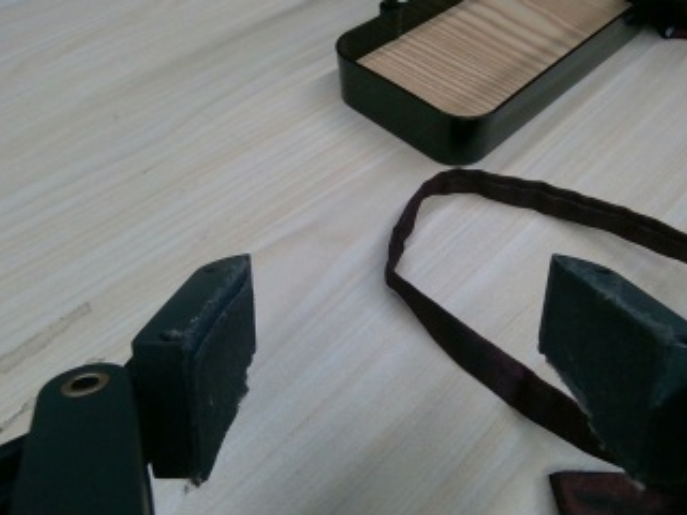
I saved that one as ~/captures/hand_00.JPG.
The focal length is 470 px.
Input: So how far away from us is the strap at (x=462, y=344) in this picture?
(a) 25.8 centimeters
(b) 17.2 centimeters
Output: (b)
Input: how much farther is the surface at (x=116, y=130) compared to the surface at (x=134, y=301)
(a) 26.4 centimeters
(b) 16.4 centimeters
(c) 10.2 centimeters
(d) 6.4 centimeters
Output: (d)
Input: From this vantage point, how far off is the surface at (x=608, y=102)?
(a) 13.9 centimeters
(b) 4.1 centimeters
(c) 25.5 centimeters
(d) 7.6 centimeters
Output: (c)
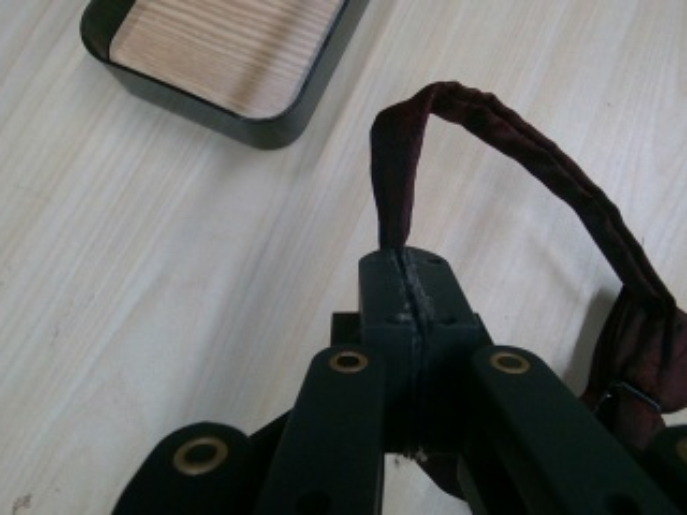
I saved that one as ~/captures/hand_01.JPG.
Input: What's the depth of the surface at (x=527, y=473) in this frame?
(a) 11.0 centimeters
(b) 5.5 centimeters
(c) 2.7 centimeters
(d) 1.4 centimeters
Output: (b)
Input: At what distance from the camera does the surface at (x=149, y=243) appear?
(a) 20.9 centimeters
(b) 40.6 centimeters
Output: (a)
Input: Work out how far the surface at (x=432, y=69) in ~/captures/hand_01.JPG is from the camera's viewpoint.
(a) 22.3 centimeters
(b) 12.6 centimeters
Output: (a)
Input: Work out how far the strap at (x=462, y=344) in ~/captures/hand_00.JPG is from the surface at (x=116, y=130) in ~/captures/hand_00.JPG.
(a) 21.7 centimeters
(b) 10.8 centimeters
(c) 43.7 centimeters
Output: (a)
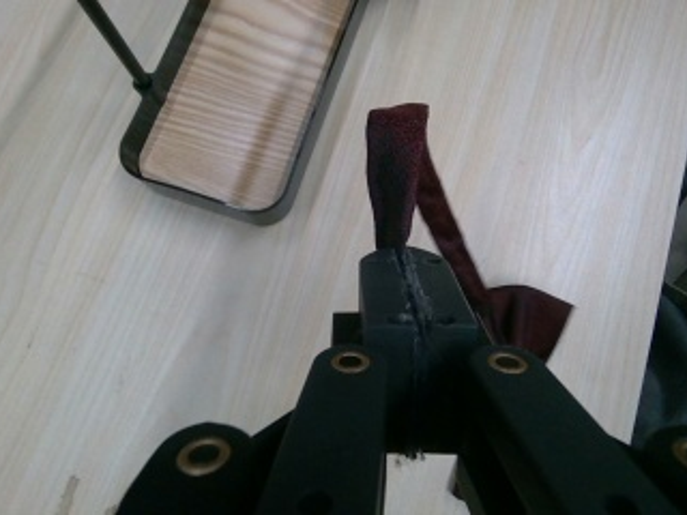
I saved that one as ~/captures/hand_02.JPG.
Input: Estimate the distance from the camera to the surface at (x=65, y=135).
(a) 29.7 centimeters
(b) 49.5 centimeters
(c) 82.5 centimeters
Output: (a)
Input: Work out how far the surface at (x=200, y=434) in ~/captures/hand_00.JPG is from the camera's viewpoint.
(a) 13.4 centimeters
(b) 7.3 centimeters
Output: (b)
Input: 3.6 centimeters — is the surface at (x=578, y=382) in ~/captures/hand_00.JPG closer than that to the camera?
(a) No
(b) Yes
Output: (a)
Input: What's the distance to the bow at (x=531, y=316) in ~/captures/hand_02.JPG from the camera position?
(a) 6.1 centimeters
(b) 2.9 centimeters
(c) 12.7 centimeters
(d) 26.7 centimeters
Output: (d)
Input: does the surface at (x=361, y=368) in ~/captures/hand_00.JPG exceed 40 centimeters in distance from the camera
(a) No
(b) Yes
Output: (a)
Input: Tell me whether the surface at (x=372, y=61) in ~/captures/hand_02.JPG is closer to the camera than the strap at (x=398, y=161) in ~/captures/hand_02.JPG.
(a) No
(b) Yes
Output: (a)
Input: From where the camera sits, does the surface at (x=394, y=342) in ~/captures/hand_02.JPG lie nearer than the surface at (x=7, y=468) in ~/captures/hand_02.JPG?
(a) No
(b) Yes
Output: (b)
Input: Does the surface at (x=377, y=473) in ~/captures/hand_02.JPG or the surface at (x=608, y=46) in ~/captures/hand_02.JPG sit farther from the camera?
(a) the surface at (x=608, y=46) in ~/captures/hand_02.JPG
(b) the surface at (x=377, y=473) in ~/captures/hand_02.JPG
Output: (a)
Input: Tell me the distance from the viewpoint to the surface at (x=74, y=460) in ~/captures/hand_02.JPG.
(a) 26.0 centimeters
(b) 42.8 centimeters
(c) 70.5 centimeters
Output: (a)
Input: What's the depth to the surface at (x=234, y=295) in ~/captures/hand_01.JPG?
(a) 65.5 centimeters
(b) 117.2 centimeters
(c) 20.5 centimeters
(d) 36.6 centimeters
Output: (c)
